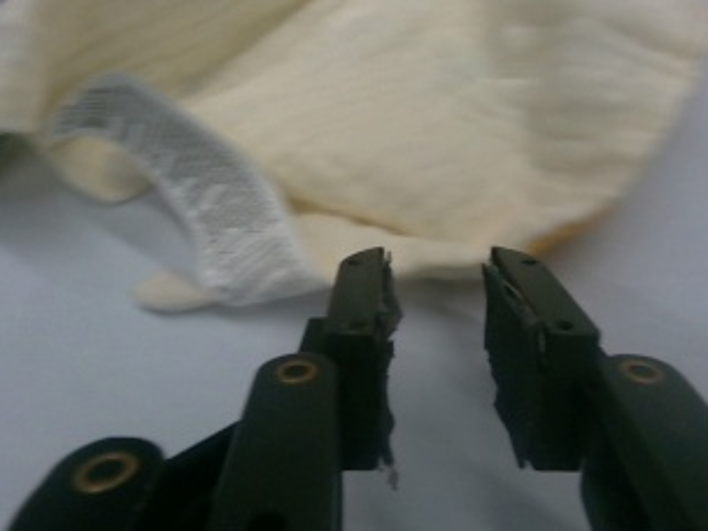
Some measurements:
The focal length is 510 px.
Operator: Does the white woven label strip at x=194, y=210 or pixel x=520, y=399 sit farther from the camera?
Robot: the white woven label strip at x=194, y=210
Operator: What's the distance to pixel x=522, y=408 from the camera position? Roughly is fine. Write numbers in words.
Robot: seven centimetres
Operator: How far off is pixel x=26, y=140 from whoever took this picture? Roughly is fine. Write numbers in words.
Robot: twenty centimetres
